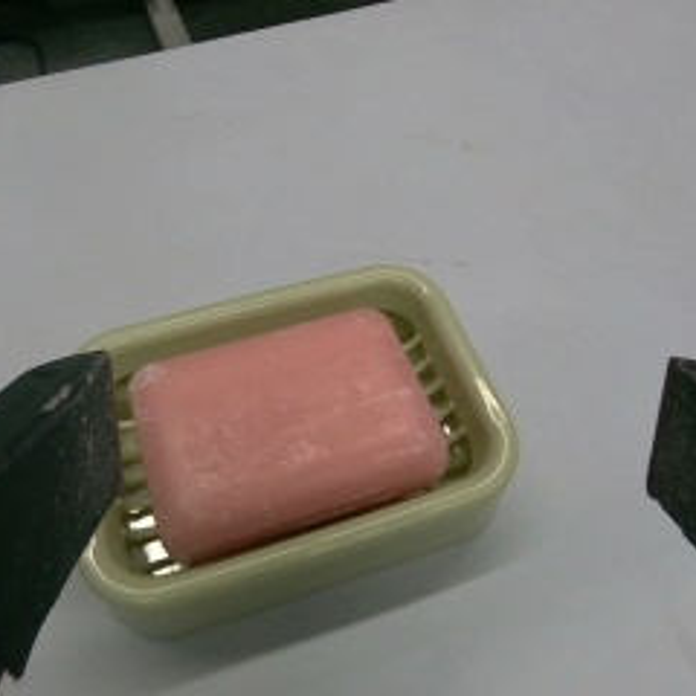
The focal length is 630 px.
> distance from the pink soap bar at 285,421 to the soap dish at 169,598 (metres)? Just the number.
0.051
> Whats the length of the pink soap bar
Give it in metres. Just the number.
0.075
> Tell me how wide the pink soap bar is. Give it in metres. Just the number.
0.052
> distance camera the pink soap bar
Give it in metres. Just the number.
0.162
